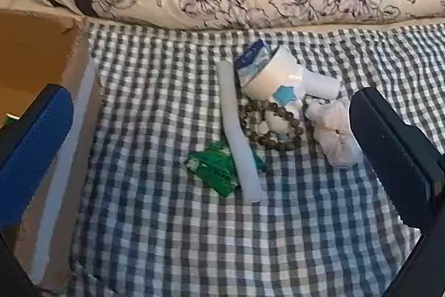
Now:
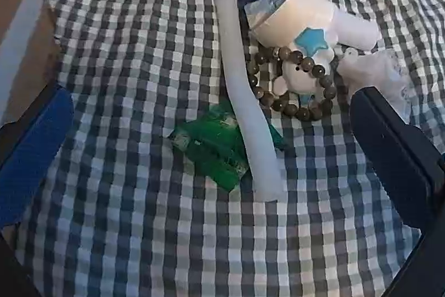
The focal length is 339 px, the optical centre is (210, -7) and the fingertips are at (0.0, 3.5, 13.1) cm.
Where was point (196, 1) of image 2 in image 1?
[202, 67]
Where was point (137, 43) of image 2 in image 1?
[159, 98]
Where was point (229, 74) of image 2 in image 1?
[225, 118]
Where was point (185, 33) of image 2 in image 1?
[194, 91]
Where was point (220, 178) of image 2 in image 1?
[220, 189]
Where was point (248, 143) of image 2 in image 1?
[238, 164]
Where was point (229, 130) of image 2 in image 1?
[225, 156]
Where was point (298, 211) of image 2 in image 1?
[275, 213]
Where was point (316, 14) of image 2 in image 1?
[289, 75]
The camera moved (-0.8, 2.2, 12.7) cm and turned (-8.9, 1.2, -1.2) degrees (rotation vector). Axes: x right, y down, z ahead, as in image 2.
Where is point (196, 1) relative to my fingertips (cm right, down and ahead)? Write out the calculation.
Same point in image 1: (202, 67)
Lens distortion: too large to triangulate
Depth: about 36.8 cm
Right of the camera = (x - centre x) * depth / focal length = (196 - 210) * 36.8 / 339 = -1.5 cm
Down from the camera = (y - centre y) * depth / focal length = (1 - (-7)) * 36.8 / 339 = 0.9 cm
Offset = (right, down, depth) - fingertips = (-1.5, 0.9, 36.8) - (0.0, 3.5, 13.1) = (-1.5, -2.6, 23.7) cm
Between the fingers? no
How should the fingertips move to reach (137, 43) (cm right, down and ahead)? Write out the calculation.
Same point in image 1: (159, 98)
Lens distortion: small
With the camera's turn undone = (159, 98) rotated by (8.9, -1.2, 1.2) degrees = (152, 42)
Disparity in x = 152 - 137 = 15 px
Pixels from centre = 152 - 210 = -58 px
Depth = (focal length * move right - pixels from centre * move ahead) / disparity = (339 * (-0.8) - (-58) * 12.7) / 15 = (-271.2 - (-736.6)) / 15 = 465.4 / 15 = 31.0 cm
Right of the camera: about -6.9 cm
Down from the camera: about 4.7 cm
Offset = (right, down, depth) - fingertips = (-6.9, 4.7, 31.0) - (0.0, 3.5, 13.1) = (-6.9, 1.2, 17.9) cm
Between the fingers? no
